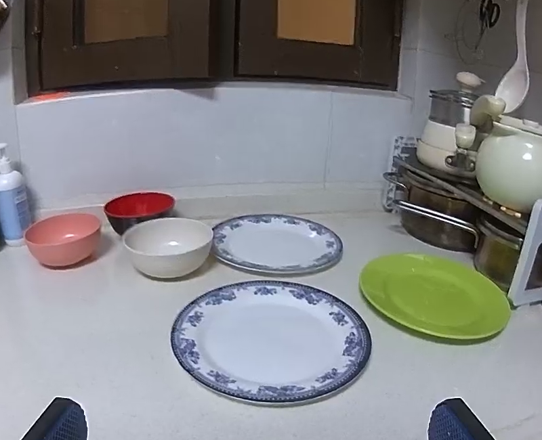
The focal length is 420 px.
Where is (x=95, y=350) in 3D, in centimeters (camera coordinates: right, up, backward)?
(-19.5, -14.1, -41.9)

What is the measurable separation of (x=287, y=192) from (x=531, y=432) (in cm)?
60.5

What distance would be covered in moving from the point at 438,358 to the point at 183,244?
1.317 feet

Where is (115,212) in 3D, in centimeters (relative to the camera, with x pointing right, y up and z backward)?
(-26.5, 1.8, -68.5)

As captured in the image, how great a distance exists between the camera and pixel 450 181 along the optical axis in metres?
0.676

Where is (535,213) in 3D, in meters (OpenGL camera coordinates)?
(0.348, 0.019, -0.475)

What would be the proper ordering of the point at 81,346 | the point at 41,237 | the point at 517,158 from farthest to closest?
1. the point at 41,237
2. the point at 517,158
3. the point at 81,346

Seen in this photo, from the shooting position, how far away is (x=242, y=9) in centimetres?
73.8

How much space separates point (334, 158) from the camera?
0.827 metres

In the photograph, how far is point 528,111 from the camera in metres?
0.678

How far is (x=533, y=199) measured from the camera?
50.9 centimetres

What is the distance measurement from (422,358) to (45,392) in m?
0.408

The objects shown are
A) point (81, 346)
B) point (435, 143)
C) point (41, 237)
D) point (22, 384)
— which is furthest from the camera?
point (435, 143)

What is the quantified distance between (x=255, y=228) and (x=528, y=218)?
46.1 centimetres

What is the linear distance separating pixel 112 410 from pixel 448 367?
0.356 meters

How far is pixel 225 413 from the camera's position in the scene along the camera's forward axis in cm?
35.0

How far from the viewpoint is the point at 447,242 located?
28.03 inches

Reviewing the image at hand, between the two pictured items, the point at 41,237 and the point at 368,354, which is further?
the point at 41,237

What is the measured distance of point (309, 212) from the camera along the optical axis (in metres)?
0.838

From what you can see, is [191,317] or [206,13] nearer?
[191,317]

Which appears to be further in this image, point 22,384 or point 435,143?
point 435,143

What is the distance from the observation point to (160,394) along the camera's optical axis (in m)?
0.367

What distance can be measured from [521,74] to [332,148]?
393mm
